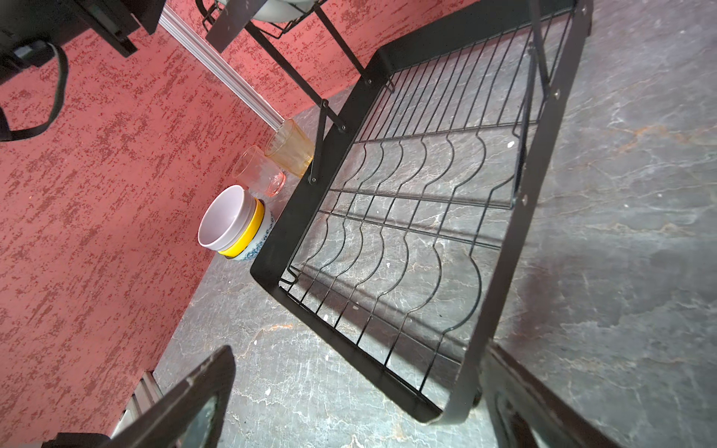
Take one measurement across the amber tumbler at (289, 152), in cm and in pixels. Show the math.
Physical span ≈ 7.5 cm
Edges: (280, 167), (304, 132)
Apparent span = √((304 - 280)² + (167 - 132)²) = 42 px
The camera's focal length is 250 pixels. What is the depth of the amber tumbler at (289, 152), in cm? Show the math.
Distance from the camera = focal length × physical span / apparent span = 250 × 7.5 / 42 = 44.6 cm
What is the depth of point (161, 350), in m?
0.610
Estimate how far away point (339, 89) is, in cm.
67.9
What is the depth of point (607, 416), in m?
0.149
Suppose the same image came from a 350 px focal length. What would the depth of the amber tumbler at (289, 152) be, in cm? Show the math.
Distance from the camera = focal length × physical span / apparent span = 350 × 7.5 / 42 = 62.5 cm
